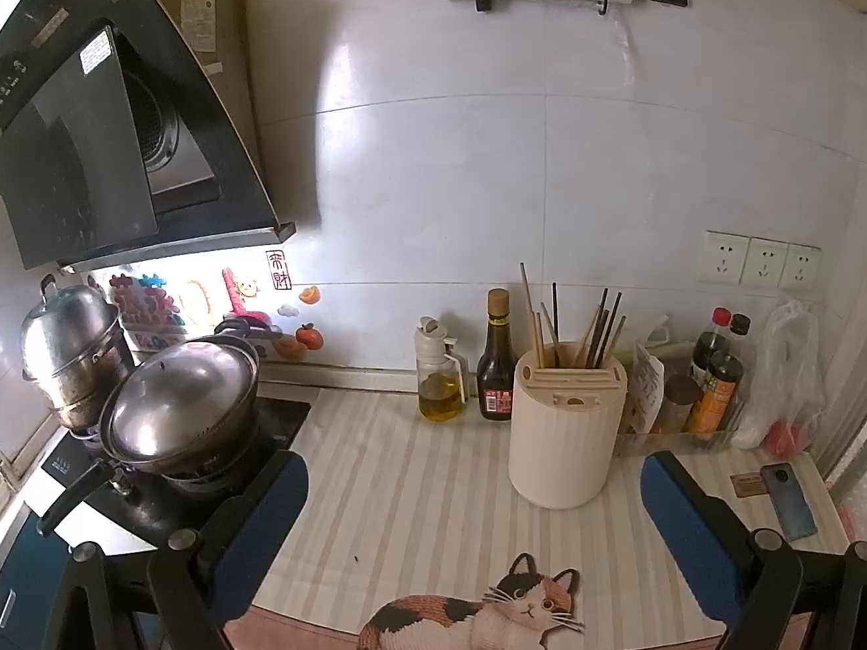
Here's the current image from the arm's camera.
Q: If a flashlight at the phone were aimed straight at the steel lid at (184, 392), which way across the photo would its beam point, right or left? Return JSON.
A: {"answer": "left"}
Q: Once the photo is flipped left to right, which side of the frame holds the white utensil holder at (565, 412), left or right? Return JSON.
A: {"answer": "left"}
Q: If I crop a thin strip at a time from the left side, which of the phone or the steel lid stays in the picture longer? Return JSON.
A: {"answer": "the phone"}
